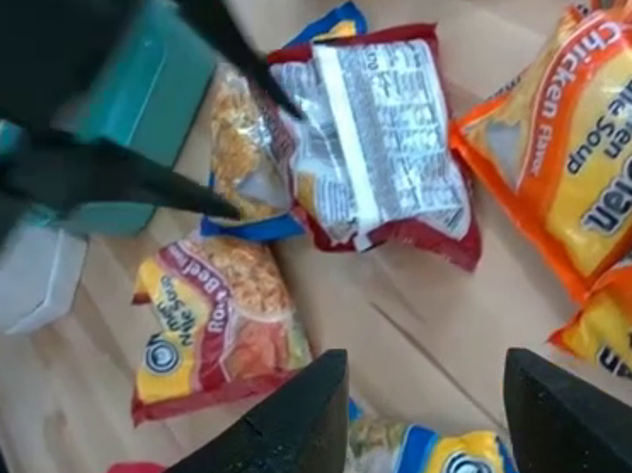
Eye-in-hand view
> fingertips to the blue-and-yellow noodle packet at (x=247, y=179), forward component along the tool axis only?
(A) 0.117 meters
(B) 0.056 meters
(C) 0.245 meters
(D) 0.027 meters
C
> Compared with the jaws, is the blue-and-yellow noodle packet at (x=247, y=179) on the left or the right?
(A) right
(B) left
B
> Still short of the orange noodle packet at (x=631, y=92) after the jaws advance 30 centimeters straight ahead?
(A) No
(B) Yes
A
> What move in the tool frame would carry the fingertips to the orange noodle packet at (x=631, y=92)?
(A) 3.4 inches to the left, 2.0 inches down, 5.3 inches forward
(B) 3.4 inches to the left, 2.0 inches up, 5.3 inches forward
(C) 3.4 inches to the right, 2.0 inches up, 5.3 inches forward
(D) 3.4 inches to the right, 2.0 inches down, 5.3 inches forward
C
